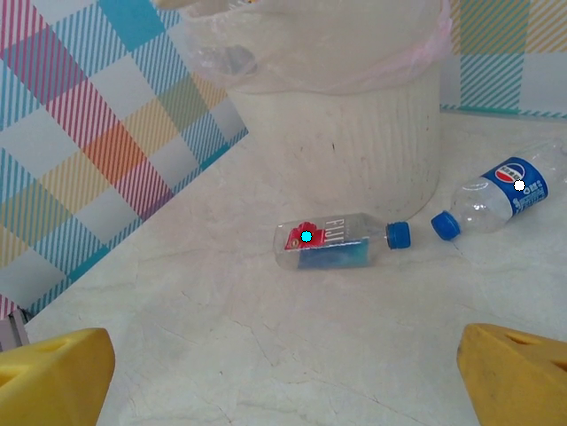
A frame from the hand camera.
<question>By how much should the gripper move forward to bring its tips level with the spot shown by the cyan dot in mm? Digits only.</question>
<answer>296</answer>
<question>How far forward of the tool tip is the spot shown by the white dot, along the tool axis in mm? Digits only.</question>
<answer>273</answer>
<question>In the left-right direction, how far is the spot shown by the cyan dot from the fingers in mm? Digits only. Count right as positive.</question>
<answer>+29</answer>
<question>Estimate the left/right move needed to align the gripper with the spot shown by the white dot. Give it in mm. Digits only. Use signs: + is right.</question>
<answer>+250</answer>
